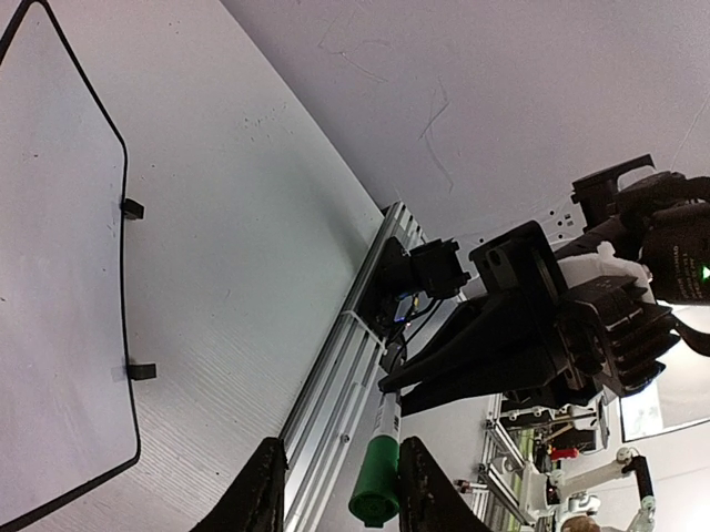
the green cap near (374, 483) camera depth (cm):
8.5
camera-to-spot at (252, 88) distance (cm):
55.6
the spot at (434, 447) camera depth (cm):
61.9
